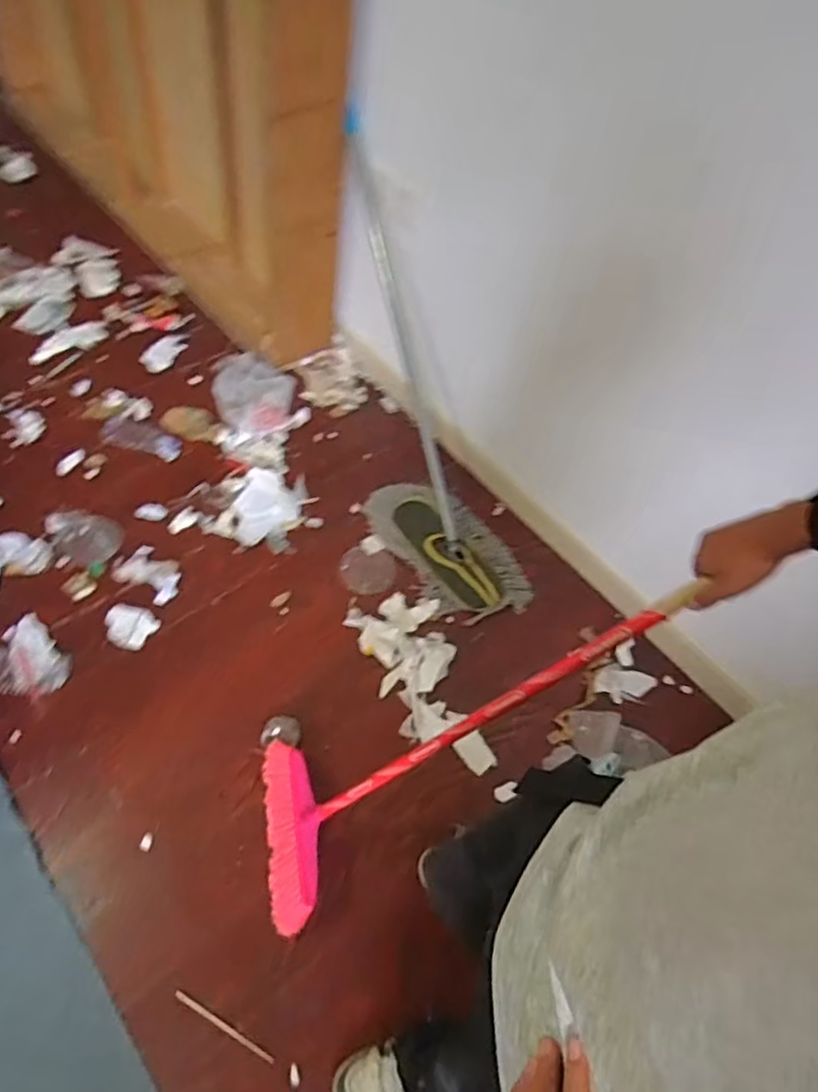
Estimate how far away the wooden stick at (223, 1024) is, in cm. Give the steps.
Opposite edges: (174, 992), (274, 1062)
True span: about 20.6 cm
Span in pixels = sqrt((274 - 174)^2 + (1062 - 992)^2) = 122 px
Focal length: about 650 px
Distance = focal length * true span / span in pixels = 650 * 20.6 / 122 = 109.8 cm
